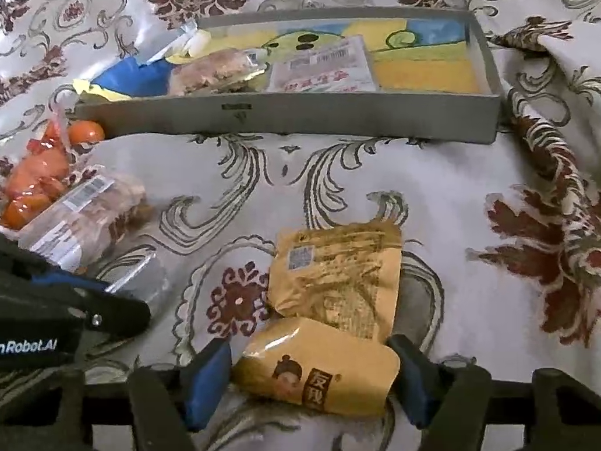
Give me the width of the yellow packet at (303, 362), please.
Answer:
~1.0 inches
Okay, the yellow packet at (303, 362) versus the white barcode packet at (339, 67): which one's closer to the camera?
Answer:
The yellow packet
